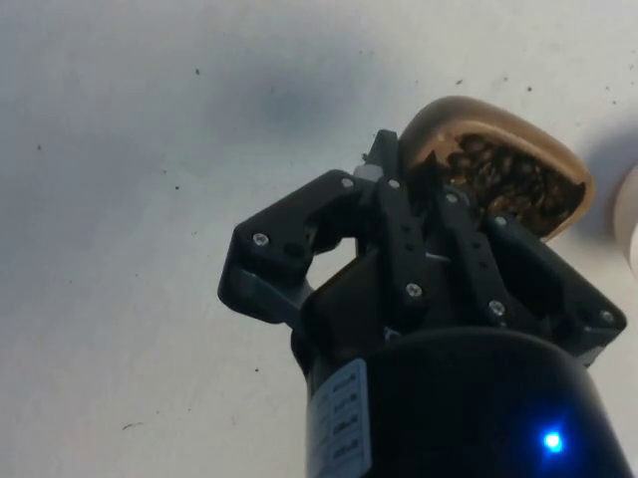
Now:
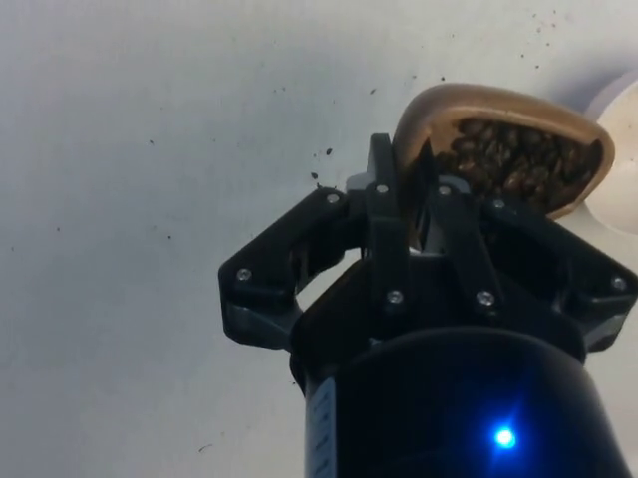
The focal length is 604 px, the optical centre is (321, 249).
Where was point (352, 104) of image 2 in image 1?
[433, 89]
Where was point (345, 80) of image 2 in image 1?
[437, 61]
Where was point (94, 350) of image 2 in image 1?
[35, 300]
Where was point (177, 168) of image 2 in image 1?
[217, 111]
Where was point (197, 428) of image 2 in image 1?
[132, 404]
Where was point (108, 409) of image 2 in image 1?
[29, 371]
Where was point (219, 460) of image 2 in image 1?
[145, 440]
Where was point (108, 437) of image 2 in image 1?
[18, 402]
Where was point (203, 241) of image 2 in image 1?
[216, 201]
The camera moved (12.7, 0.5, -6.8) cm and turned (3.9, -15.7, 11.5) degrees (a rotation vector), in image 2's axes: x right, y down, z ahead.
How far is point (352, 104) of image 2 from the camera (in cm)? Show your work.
In image 1: (433, 89)
Lens distortion: small
With the camera's turn undone = (433, 89) rotated by (-3.9, 15.7, -11.5) degrees = (579, 83)
Shift in x = 579 - 352 = 227 px
Pixels from centre = 579 - 321 = 258 px
Depth = (focal length * move right - pixels from centre * move ahead) / shift = (604 * 12.7 - 258 * (-6.8)) / 227 = (7670.8 - (-1754.4)) / 227 = 9425.2 / 227 = 41.5 cm
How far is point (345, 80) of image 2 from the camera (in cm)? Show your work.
In image 1: (437, 61)
Lens distortion: small
With the camera's turn undone = (437, 61) rotated by (-3.9, 15.7, -11.5) degrees = (577, 53)
Shift in x = 577 - 345 = 232 px
Pixels from centre = 577 - 321 = 256 px
Depth = (focal length * move right - pixels from centre * move ahead) / shift = (604 * 12.7 - 256 * (-6.8)) / 232 = (7670.8 - (-1740.8)) / 232 = 9411.6 / 232 = 40.6 cm
